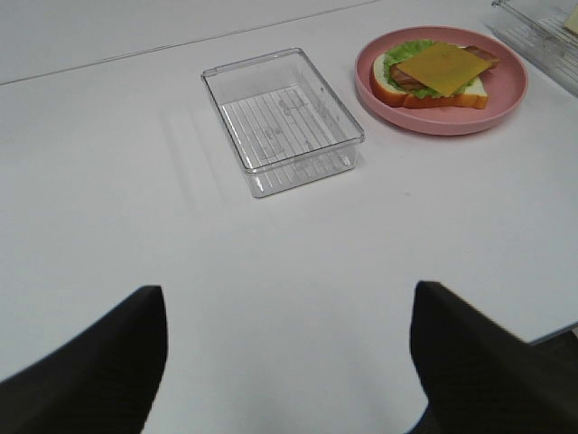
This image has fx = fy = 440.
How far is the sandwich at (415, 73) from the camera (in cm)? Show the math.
Real size ≈ 12.9 cm
Opposite edges: (371, 73), (479, 74)
Apparent size = √((479 - 371)² + (74 - 73)²) = 108 px
Depth = focal length · real size / apparent size = 440 · 12.9 / 108 = 52.6 cm
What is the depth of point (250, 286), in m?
0.405
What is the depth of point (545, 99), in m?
0.565
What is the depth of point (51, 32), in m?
0.727
